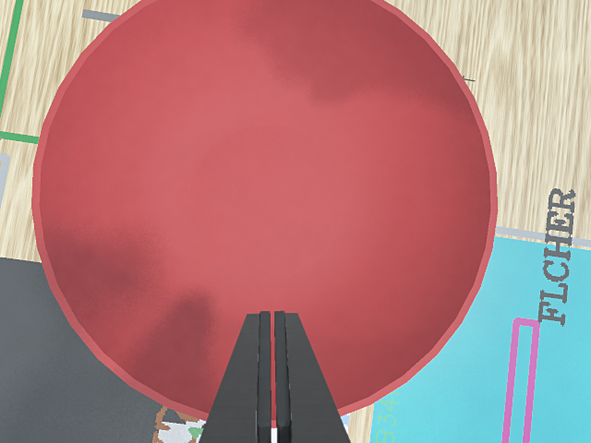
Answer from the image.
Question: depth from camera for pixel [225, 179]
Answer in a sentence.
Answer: It's roughly 22.3 centimetres from the lens.

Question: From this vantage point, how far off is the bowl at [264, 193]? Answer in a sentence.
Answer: That's 22.4 centimetres.

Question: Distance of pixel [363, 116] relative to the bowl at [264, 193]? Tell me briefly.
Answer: Looks like 6.0 centimetres.

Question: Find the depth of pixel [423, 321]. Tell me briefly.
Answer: Maybe 19.7 centimetres.

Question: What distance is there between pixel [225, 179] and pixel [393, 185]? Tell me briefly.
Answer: About 8.1 centimetres.

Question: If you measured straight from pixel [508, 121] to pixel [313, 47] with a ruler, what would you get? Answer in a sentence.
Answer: That's roughly 10.9 centimetres.

